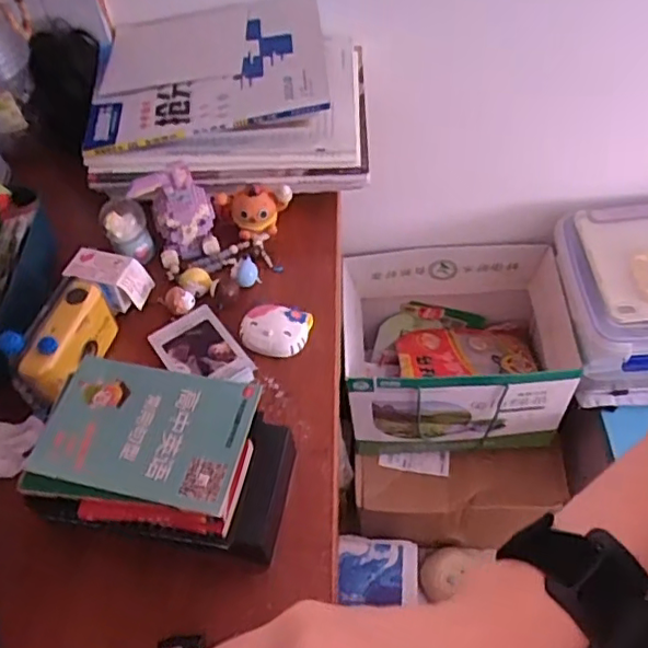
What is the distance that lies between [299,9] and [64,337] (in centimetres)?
45.7

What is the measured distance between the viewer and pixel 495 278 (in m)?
1.145

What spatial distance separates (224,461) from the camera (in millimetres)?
446

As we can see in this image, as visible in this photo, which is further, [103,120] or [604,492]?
[103,120]

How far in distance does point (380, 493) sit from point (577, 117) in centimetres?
70.4

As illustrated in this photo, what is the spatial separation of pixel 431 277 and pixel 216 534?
78.9 centimetres

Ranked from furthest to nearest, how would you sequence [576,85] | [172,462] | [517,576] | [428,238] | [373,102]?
1. [428,238]
2. [373,102]
3. [576,85]
4. [172,462]
5. [517,576]

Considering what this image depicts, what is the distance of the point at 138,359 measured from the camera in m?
0.611

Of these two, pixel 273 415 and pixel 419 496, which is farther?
pixel 419 496

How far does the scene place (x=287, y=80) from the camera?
67.3cm

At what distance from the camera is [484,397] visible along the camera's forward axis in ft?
3.251

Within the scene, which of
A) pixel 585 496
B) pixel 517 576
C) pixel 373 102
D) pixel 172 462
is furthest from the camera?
pixel 373 102

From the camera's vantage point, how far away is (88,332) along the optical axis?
0.581m

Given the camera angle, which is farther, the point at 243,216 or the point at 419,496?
the point at 419,496

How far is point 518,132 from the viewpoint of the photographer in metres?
0.832

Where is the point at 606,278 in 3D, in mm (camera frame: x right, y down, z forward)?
(424, -68, 966)

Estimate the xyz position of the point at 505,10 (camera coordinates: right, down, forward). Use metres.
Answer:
(0.164, -0.283, 0.581)

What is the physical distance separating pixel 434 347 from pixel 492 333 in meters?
0.132

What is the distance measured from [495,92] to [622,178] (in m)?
0.309

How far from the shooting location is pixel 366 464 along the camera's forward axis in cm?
119.1

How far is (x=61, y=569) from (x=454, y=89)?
0.647 m

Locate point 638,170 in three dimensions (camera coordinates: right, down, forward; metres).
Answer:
(0.453, -0.222, 0.928)

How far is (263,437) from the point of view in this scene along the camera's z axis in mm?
487
